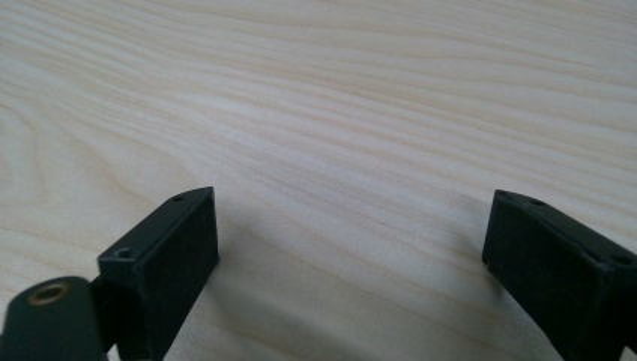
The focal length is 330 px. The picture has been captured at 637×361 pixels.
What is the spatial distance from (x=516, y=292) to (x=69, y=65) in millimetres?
184

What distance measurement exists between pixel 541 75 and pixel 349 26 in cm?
8.7

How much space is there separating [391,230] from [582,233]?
50 millimetres

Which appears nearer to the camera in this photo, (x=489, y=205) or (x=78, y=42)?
(x=489, y=205)

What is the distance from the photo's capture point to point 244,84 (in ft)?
0.44

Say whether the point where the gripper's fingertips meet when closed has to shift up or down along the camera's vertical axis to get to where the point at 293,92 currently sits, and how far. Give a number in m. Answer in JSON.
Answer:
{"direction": "up", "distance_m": 0.042}

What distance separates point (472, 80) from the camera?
0.448ft

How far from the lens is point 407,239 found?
10.3 cm

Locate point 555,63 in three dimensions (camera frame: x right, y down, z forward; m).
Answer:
(0.103, -0.051, 0.141)

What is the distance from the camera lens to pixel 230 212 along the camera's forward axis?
0.11 m

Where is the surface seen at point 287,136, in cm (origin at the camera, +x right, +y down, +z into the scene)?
(-1.1, -1.7, 12.2)

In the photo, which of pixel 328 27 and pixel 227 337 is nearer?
pixel 227 337

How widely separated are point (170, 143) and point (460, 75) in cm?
12.0

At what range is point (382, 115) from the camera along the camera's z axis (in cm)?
12.8

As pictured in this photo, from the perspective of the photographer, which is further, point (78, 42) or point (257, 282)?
point (78, 42)

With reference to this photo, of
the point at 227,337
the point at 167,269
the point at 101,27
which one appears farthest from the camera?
the point at 101,27

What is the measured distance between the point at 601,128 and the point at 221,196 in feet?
0.47

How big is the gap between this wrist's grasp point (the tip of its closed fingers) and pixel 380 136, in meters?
0.03

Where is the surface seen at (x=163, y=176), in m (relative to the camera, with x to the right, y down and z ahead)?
(-0.054, -0.001, 0.114)

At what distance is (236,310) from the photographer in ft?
0.30

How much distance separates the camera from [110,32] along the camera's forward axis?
0.15 metres

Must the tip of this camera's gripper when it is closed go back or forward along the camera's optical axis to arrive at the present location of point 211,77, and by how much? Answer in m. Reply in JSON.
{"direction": "forward", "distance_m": 0.025}

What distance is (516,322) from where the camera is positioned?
91 millimetres

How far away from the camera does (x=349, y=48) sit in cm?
14.6

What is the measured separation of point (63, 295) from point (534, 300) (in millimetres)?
90

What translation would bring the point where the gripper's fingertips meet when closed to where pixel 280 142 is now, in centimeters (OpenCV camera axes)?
(-2.3, -2.1, 0.9)

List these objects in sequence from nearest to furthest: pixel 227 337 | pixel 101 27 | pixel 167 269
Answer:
pixel 167 269 < pixel 227 337 < pixel 101 27
